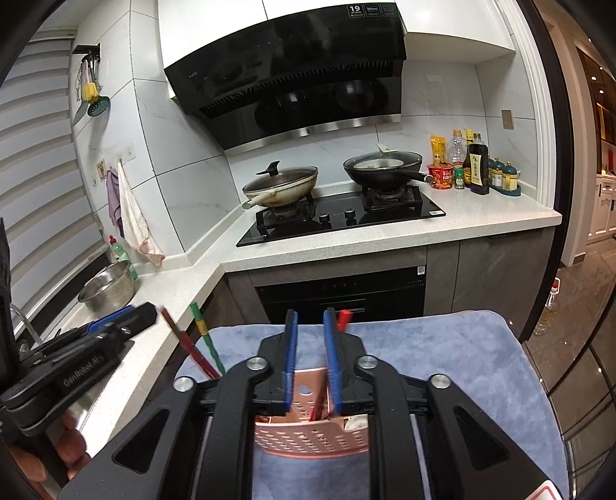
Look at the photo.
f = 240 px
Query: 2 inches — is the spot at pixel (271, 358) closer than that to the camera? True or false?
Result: False
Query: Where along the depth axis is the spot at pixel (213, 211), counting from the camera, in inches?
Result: Around 40.0 inches
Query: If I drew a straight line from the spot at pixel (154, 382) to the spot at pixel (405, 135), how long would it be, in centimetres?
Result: Around 137.0 centimetres
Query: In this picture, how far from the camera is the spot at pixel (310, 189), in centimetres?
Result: Around 92.4 centimetres
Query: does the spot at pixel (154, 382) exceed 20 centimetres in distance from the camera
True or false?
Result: True
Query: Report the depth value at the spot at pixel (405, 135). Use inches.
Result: Around 40.0 inches
